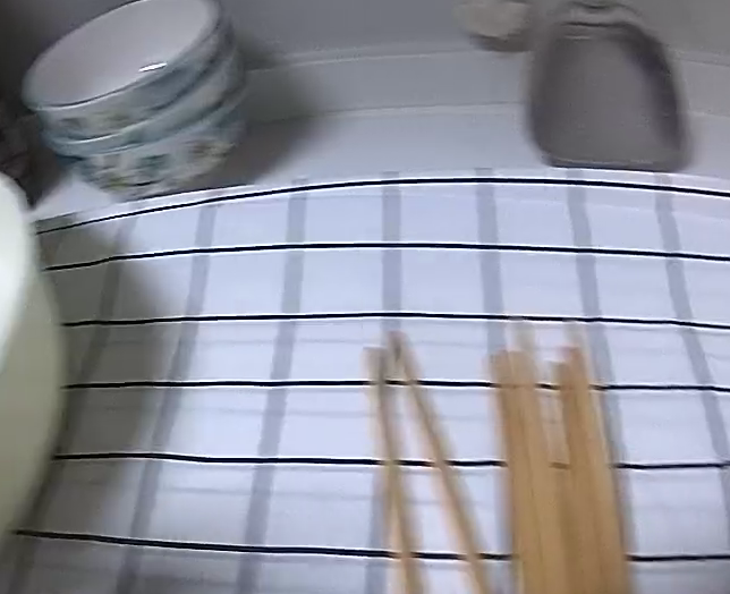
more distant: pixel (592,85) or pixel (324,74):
Pixel (324,74)
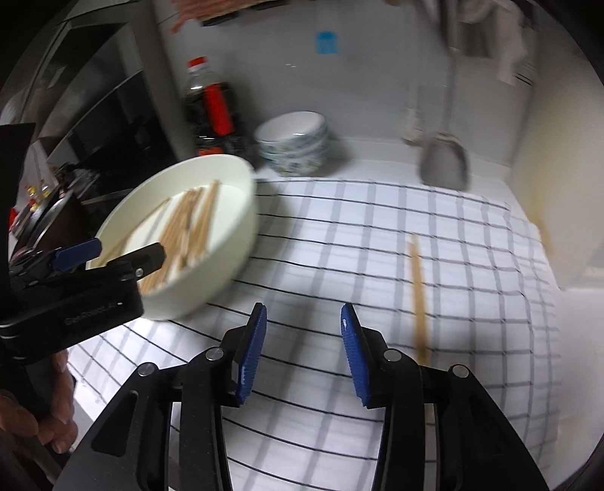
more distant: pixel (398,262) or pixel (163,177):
Pixel (163,177)
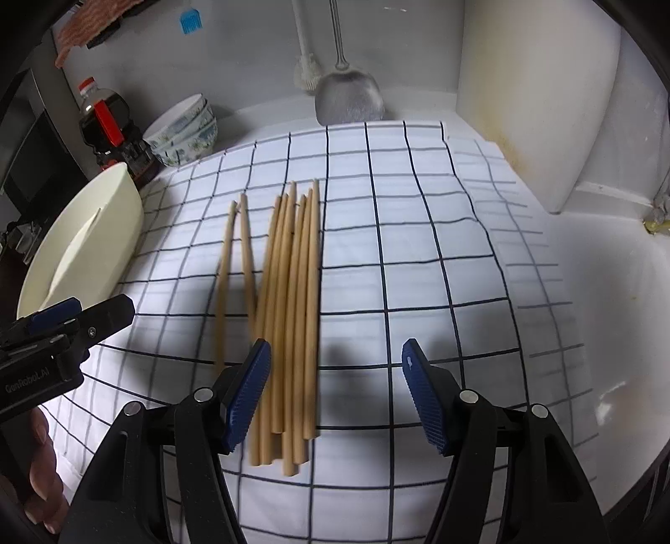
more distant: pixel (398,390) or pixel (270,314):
Pixel (270,314)
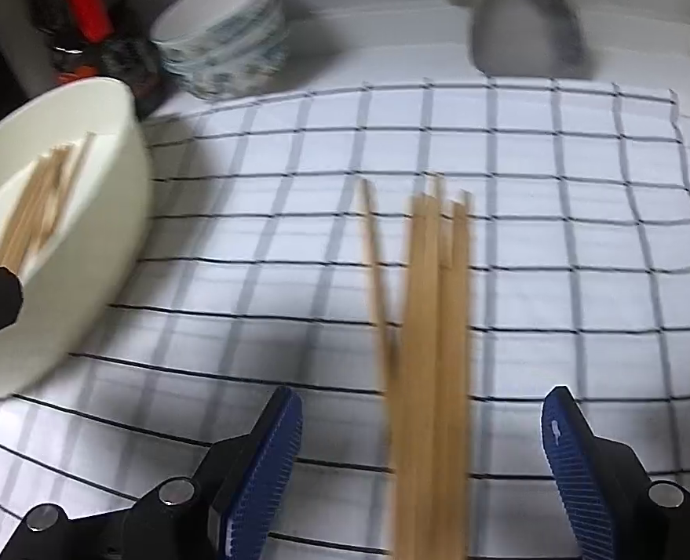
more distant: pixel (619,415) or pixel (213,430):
Pixel (213,430)
